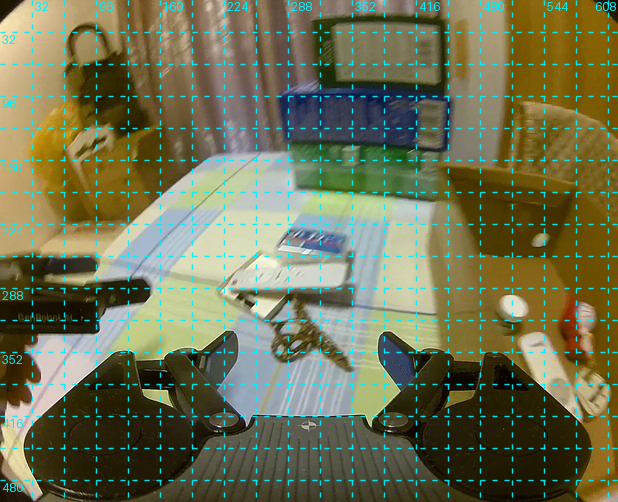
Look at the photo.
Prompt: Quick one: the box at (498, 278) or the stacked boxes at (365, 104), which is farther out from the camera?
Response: The stacked boxes

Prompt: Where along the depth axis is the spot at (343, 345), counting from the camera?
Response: About 11.0 in

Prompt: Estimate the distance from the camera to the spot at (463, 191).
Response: About 11.7 in

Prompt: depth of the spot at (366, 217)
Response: About 17.5 in

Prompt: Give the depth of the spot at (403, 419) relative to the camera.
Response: About 2.2 in

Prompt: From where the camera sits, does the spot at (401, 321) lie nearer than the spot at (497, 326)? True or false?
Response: False

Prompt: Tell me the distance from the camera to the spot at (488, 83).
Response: About 20.5 in

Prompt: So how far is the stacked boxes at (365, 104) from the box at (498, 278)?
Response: About 12.3 in

